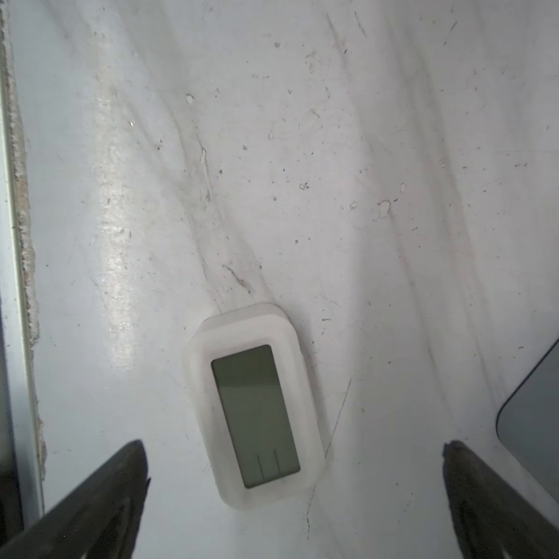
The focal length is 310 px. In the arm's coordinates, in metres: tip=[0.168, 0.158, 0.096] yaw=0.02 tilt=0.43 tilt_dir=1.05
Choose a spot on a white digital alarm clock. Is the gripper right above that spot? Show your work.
White digital alarm clock: pixel (254, 411)
Spot straight below the gripper: (272, 385)
Gap right in the image ≈ -0.008 m
Gap up in the image ≈ -0.011 m
Image right, in the arm's axes = (cos(yaw), sin(yaw)) = (cos(0.02), sin(0.02)) = (1.000, 0.020)
Image up, in the arm's axes = (-sin(yaw), cos(yaw)) = (-0.020, 1.000)
Move = gap right × image right + gap up × image up = -0.008 × (1.000, 0.020) + (-0.011) × (-0.020, 1.000) = (-0.008, -0.011) m
Goal = tip + move = (0.168, 0.158) + (-0.008, -0.011) = (0.160, 0.147) m
Length of the move = √((-0.008)² + (-0.011)²) = 0.014 m
Lined up (within 0.02 m)? 0.014 < 0.02, so yes
